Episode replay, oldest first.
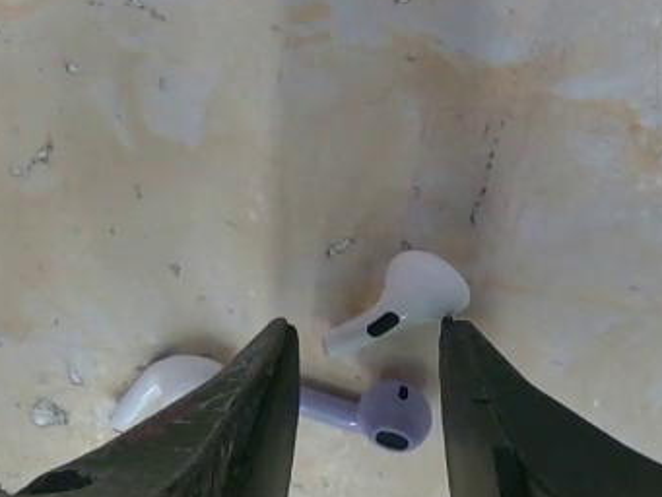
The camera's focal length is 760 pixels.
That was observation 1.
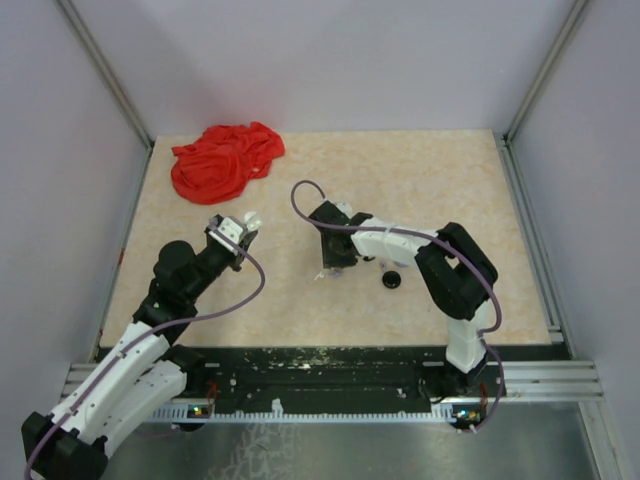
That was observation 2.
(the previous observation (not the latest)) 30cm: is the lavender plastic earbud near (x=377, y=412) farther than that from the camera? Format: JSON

{"value": false}

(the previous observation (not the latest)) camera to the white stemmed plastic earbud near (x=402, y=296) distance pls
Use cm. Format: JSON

{"value_cm": 14.3}

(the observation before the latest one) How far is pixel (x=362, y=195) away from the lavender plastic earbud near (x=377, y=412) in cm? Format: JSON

{"value_cm": 4.5}

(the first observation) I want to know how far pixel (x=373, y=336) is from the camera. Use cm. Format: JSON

{"value_cm": 14.9}

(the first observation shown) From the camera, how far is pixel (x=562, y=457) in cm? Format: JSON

{"value_cm": 8.0}

